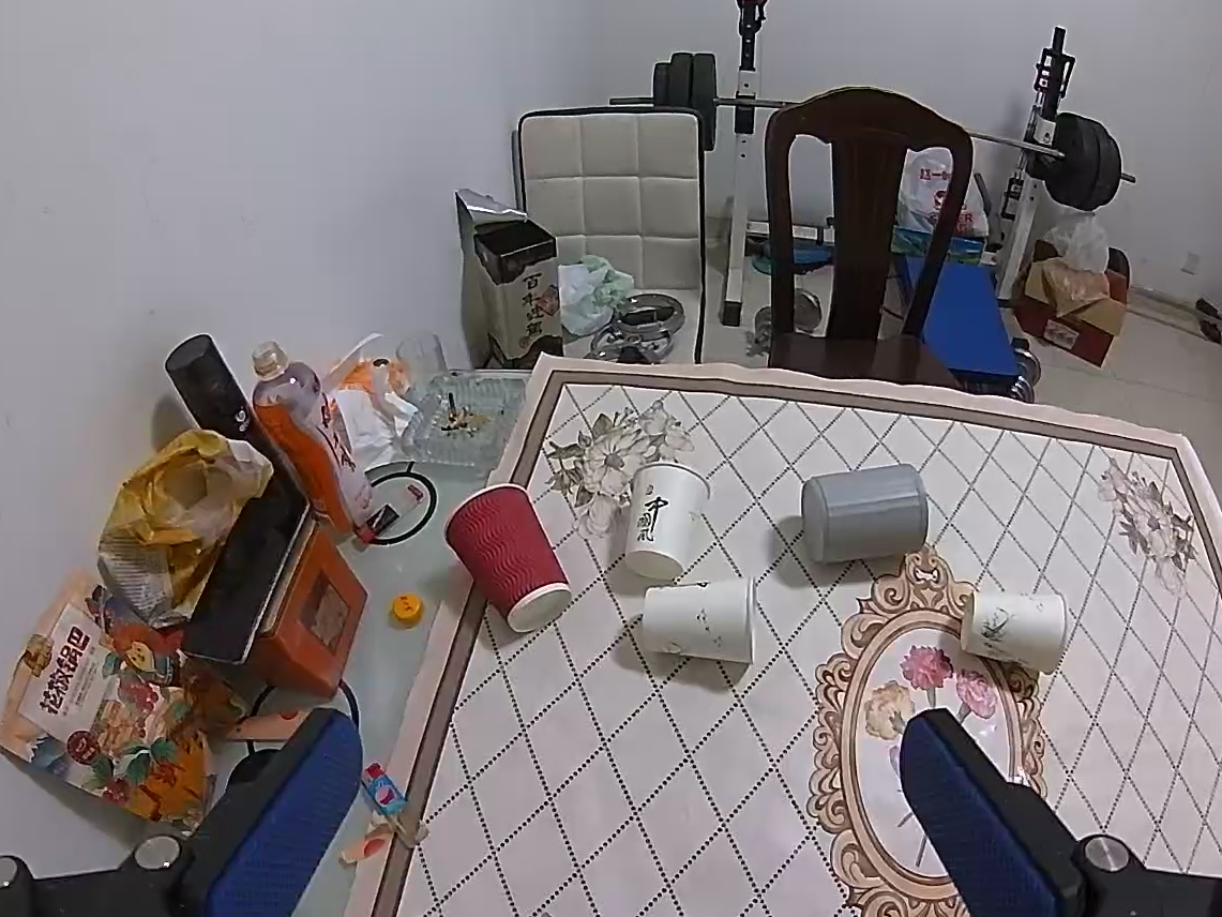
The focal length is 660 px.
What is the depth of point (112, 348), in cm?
43.0
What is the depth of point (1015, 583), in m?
0.566
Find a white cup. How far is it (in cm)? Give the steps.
Position in the image: (672, 493)
Edge pixels: (647, 579), (676, 464)
Apparent size = sqrt((676 - 647)**2 + (579 - 464)**2) = 119 px
True size ~ 10.6 cm
Distance from the camera = focal length * true size / apparent size = 660 * 10.6 / 119 = 58.8 cm
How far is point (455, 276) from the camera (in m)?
1.116
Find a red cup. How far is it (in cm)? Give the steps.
Position in the image: (493, 531)
Edge pixels: (475, 494), (542, 627)
Apparent size = sqrt((542 - 475)**2 + (627 - 494)**2) = 149 px
True size ~ 12.9 cm
Distance from the camera = focal length * true size / apparent size = 660 * 12.9 / 149 = 57.1 cm
